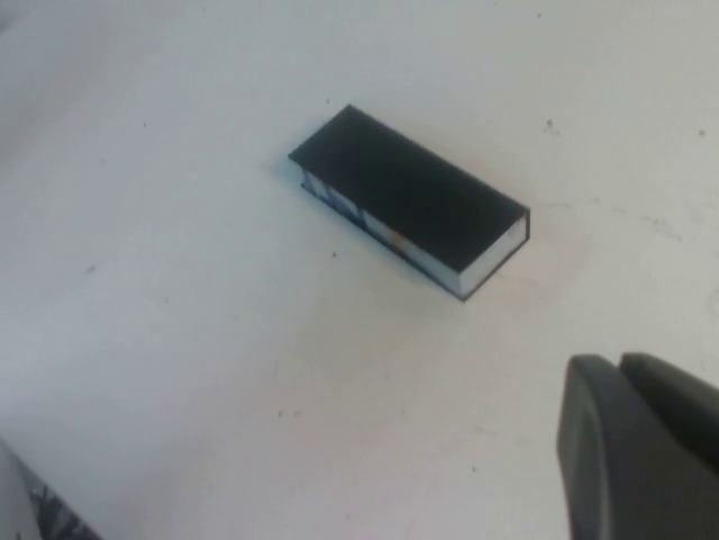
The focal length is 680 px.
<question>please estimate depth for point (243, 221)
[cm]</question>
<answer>Around 53.2 centimetres.</answer>
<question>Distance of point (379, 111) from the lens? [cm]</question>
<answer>Maybe 56.6 centimetres.</answer>
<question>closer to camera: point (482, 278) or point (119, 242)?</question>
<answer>I'd say point (482, 278).</answer>
